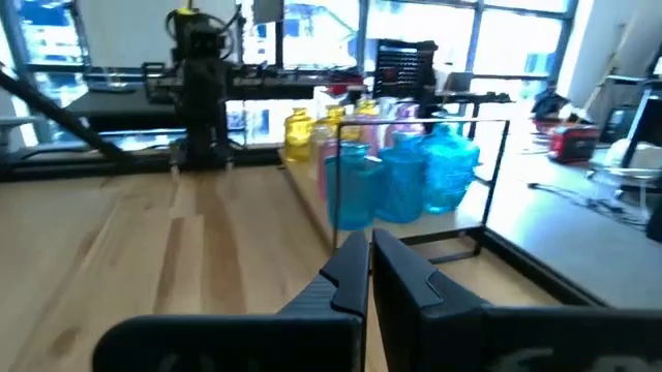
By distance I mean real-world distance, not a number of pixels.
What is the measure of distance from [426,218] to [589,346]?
416 millimetres

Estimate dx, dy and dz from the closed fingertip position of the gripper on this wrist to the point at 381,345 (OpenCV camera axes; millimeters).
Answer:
(29, 125, 192)

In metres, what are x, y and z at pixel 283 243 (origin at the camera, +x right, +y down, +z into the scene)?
(-0.072, 0.077, 0.454)

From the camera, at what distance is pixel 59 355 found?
10.76 inches

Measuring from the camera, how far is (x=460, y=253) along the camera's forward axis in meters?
0.45

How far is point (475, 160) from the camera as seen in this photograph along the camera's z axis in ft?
1.40

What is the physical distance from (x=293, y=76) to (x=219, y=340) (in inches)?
47.68

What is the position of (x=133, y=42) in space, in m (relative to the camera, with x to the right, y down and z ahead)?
(-1.953, -1.380, 3.192)

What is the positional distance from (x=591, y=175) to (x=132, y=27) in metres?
4.84

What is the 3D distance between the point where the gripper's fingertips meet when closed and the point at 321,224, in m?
0.32

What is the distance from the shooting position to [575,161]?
396.8 centimetres

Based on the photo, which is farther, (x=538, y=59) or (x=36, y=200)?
(x=538, y=59)

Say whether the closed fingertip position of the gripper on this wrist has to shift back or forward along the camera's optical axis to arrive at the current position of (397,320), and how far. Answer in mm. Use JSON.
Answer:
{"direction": "back", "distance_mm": 37}

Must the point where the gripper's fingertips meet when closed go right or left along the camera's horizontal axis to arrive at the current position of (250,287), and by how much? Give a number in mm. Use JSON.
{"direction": "left", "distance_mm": 105}

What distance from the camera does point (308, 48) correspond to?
375.2cm

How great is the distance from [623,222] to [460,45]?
2.69 meters

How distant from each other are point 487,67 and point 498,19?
0.59 meters

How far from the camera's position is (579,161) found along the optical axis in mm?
3980

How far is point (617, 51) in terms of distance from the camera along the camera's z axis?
14.735ft

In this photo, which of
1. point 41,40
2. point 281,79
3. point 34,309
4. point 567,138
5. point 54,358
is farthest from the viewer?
point 567,138

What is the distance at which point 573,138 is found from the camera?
3.90 metres

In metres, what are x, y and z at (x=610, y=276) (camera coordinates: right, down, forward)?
(1.513, 0.498, 1.845)

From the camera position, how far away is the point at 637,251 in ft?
6.95

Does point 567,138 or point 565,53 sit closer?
point 567,138

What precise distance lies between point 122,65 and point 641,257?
4.44 m

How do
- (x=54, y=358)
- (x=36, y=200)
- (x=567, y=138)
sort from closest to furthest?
(x=54, y=358) → (x=36, y=200) → (x=567, y=138)

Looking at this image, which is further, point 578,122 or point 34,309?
point 578,122
